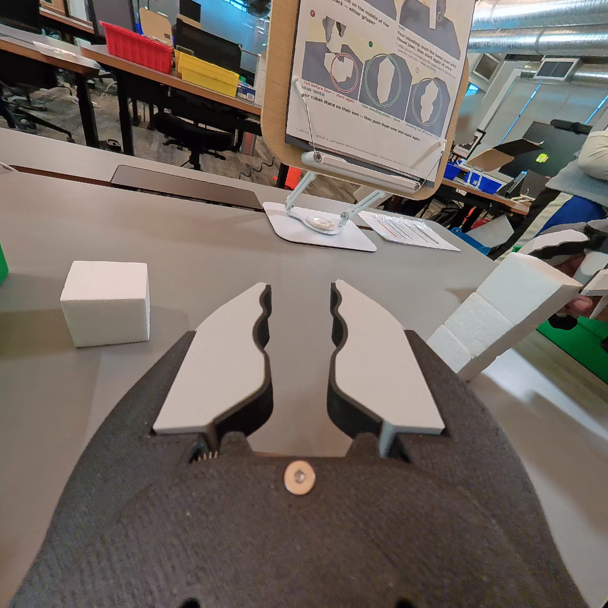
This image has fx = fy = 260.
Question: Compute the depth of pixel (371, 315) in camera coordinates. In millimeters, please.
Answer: ~101 mm

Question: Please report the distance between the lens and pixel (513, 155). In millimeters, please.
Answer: ~2210 mm

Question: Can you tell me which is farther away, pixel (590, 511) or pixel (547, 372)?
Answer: pixel (547, 372)

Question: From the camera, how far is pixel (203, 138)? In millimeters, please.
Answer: ~1762 mm

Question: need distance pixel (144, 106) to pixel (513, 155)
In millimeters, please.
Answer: ~4716 mm

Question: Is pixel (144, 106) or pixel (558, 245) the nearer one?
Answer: pixel (558, 245)

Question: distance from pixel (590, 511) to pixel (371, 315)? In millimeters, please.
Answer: ~314 mm

